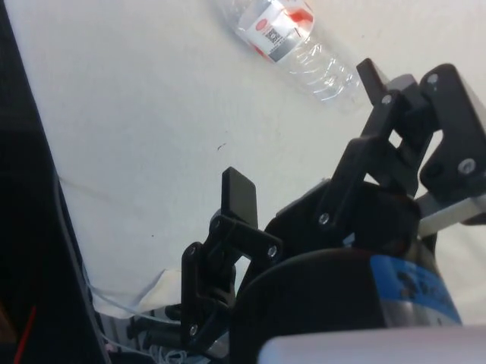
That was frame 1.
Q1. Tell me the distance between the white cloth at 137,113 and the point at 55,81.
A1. 100 mm

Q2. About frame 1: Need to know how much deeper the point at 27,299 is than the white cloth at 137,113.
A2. 516 mm

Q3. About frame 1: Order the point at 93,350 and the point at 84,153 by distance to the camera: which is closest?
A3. the point at 84,153

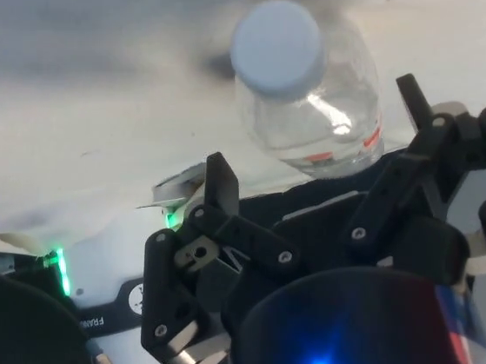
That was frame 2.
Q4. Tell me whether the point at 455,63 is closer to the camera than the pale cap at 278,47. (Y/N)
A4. N

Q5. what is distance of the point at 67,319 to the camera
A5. 659 mm

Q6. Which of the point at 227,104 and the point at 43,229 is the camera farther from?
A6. the point at 43,229

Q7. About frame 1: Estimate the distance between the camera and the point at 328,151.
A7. 623 mm

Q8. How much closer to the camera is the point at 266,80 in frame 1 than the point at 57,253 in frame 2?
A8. 98 mm

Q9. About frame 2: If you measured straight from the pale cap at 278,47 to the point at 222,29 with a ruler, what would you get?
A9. 63 mm

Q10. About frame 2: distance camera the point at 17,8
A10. 180 mm

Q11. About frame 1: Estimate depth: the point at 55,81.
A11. 553 mm

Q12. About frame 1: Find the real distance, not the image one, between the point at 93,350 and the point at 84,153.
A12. 590 mm

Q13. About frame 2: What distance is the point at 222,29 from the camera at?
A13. 234 mm

